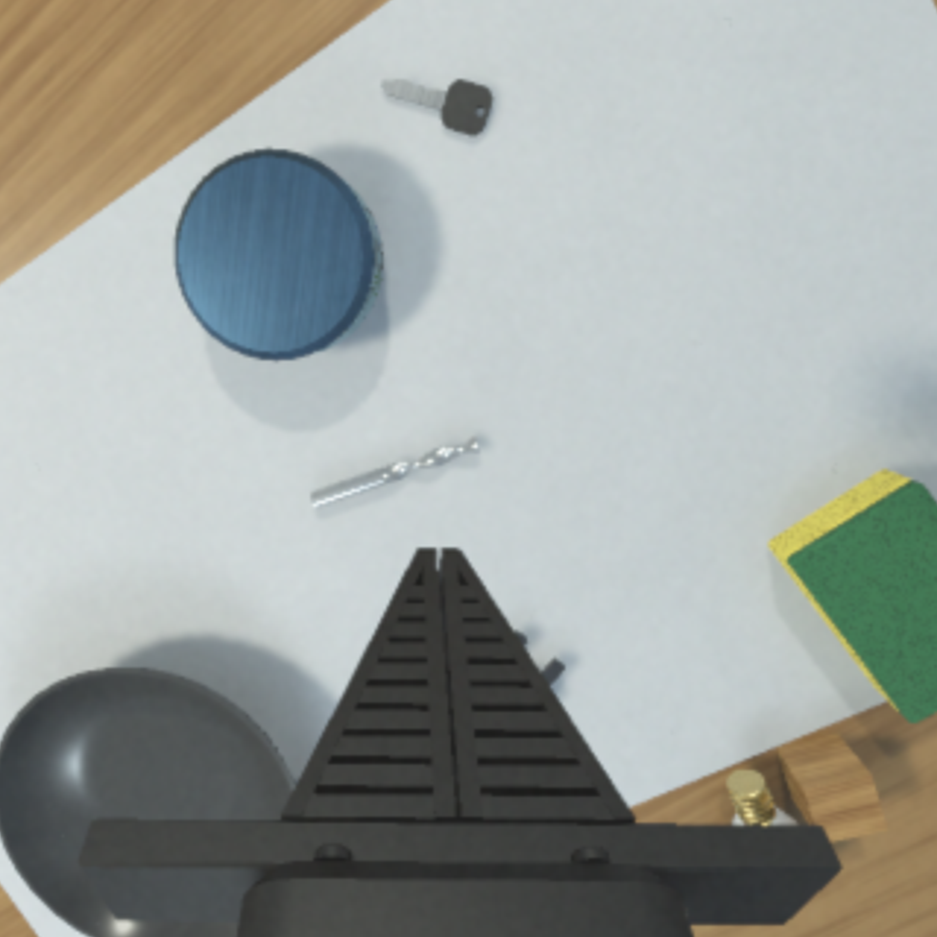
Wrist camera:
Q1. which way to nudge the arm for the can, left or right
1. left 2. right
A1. 1.

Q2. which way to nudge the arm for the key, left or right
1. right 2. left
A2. 1.

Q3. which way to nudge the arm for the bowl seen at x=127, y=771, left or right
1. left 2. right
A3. 1.

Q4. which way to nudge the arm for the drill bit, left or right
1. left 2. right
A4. 1.

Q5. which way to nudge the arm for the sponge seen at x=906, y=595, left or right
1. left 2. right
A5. 2.

